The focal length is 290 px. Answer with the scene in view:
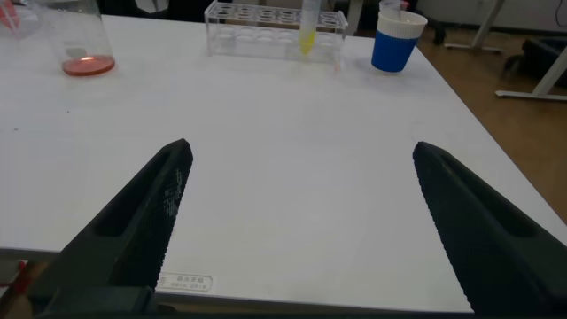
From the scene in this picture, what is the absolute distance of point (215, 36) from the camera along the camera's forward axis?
21.12 inches

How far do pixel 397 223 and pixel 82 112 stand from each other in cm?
40.0

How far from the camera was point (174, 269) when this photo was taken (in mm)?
229

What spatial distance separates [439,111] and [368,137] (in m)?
0.15

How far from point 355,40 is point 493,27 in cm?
363.4

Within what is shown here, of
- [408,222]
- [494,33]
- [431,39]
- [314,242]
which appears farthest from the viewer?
[494,33]

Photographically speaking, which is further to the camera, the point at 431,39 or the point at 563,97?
the point at 431,39

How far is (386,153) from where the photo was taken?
0.35 m

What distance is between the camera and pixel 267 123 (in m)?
0.38

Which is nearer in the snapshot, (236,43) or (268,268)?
(268,268)

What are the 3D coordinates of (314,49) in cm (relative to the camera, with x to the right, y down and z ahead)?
(6.1, -20.8, 52.5)

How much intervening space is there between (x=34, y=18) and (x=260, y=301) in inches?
28.07

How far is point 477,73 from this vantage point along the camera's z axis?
2313mm

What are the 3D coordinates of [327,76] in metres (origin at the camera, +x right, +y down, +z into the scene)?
(0.078, -0.146, 0.488)

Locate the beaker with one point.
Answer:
[81,40]

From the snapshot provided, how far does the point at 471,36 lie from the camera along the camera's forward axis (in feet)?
9.91

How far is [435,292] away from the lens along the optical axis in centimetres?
23.1

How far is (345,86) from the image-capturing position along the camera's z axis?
46.9cm
